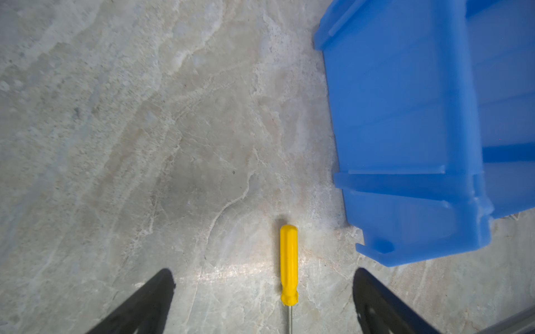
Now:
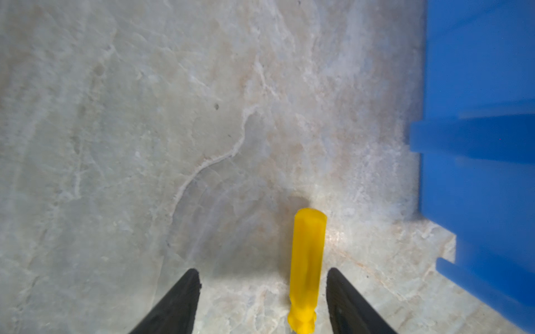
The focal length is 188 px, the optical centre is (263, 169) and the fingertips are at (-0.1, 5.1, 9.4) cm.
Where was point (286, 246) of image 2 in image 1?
[276, 250]
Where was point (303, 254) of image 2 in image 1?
[287, 253]
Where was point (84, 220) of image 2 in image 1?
[153, 247]
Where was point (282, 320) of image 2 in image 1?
[277, 303]
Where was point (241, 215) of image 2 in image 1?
[248, 233]
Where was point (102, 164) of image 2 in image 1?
[167, 210]
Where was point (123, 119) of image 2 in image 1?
[182, 183]
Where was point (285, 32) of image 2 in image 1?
[267, 133]
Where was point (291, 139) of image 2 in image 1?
[273, 186]
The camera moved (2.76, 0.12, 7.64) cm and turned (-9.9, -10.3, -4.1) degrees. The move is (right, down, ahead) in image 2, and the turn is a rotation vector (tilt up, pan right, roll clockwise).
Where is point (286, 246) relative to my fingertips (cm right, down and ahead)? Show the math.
In image 1: (276, 250)
Lens distortion: small
Without the rotation = (276, 250) rotated by (9.9, 10.3, 4.1) degrees = (304, 217)
Parallax in y = 217 - 246 = -29 px
Pixels from centre = 217 - 169 = 48 px
Depth = (focal length × move down - pixels from centre × move ahead) / parallax = (188 × 0.12 - 48 × 7.64) / (-29) = (22.56 - 366.72) / (-29) = -344.16 / (-29) = 11.9 cm
Right of the camera ≈ 1.4 cm
Down from the camera ≈ 4.5 cm
Offset = (right, down, depth) - fingertips = (1.4, 4.5, 11.9) - (-0.1, 5.1, 9.4) = (1.5, -0.6, 2.5) cm
If I closed now, would that point be between the fingertips? no
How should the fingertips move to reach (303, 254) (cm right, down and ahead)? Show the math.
In image 1: (287, 253)
Lens distortion: small, but non-square pixels can throw off triangulation
Estimated depth ≈ 9.9 cm
Right of the camera ≈ 2.1 cm
Down from the camera ≈ 4.2 cm
Offset = (right, down, depth) - fingertips = (2.1, 4.2, 9.9) - (-0.1, 5.1, 9.4) = (2.2, -0.9, 0.5) cm
If I closed now, would that point be between the fingertips? maybe
